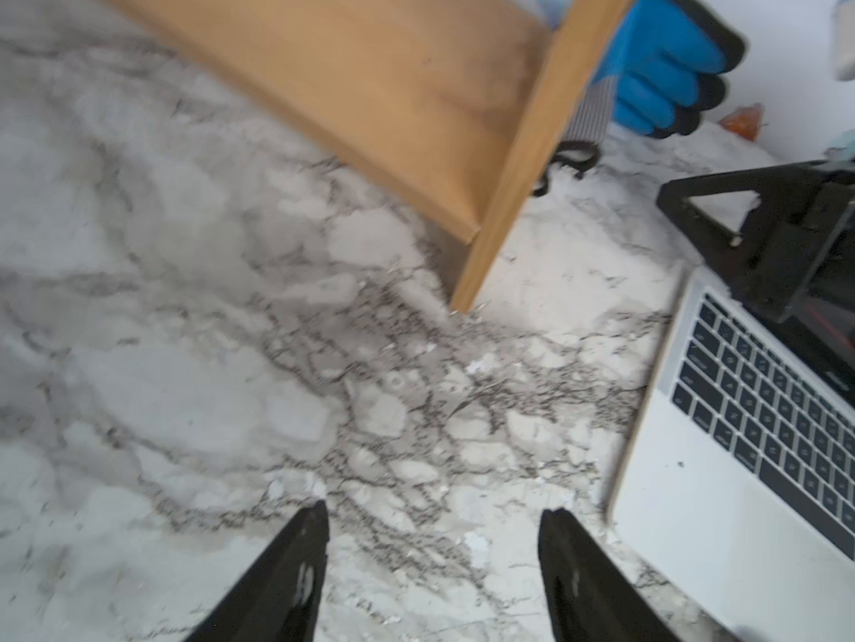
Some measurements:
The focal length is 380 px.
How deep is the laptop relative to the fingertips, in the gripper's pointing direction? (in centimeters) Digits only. 11.8
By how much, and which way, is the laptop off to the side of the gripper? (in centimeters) right: 25.0
